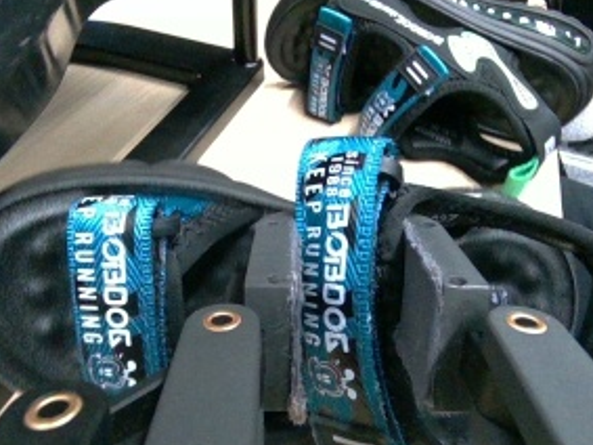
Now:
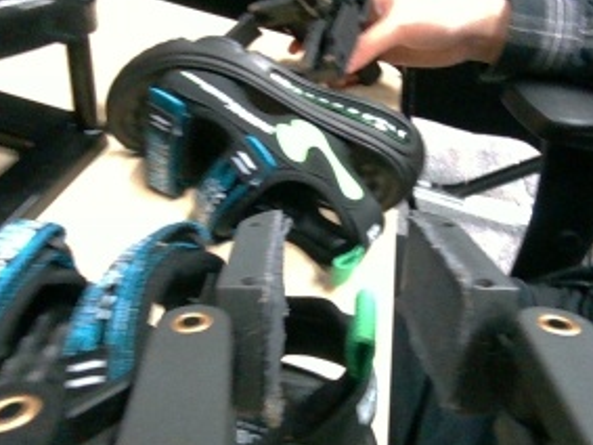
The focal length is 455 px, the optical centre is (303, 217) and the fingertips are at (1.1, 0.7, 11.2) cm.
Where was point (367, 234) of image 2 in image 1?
[544, 145]
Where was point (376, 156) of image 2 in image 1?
[549, 67]
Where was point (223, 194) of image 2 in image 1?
[393, 106]
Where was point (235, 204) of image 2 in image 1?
[404, 116]
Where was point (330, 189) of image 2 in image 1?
[504, 99]
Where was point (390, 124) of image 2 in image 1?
[565, 31]
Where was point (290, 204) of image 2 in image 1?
[447, 127]
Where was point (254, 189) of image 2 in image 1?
[424, 101]
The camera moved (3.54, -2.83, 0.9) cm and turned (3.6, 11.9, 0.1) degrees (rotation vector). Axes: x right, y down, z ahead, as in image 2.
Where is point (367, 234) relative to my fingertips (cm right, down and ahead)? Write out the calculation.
In image 1: (544, 145)
Lens distortion: small
With the camera's turn undone = (544, 145) rotated by (-3.6, -11.9, -0.1) degrees = (432, 178)
Disparity in x = 432 - 367 = 65 px
Pixels from centre = 432 - 303 = 129 px
Depth = (focal length * move right - pixels from centre * move ahead) / disparity = (455 * 3.54 - 129 * 0.9) / 65 = (1610.7 - 116.1) / 65 = 1494.6 / 65 = 23.0 cm
Right of the camera = (x - centre x) * depth / focal length = (367 - 303) * 23.0 / 455 = 3.2 cm
Down from the camera = (y - centre y) * depth / focal length = (234 - 217) * 23.0 / 455 = 0.9 cm
From the fingertips = (right, down, depth) - fingertips = (3.2, 0.9, 23.0) - (1.1, 0.7, 11.2) = (2.1, 0.2, 11.8) cm
Between the fingers? no
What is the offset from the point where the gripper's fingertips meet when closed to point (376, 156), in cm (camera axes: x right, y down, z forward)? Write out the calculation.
In image 1: (549, 67)
Lens distortion: small
With the camera's turn undone = (549, 67) rotated by (-3.6, -11.9, -0.1) degrees = (434, 109)
Disparity in x = 434 - 376 = 58 px
Pixels from centre = 434 - 303 = 131 px
Depth = (focal length * move right - pixels from centre * move ahead) / disparity = (455 * 3.54 - 131 * 0.9) / 58 = (1610.7 - 117.9) / 58 = 1492.8 / 58 = 25.7 cm
Right of the camera = (x - centre x) * depth / focal length = (376 - 303) * 25.7 / 455 = 4.1 cm
Down from the camera = (y - centre y) * depth / focal length = (156 - 217) * 25.7 / 455 = -3.4 cm
From the fingertips = (right, down, depth) - fingertips = (4.1, -3.4, 25.7) - (1.1, 0.7, 11.2) = (3.0, -4.1, 14.5) cm
Between the fingers? no
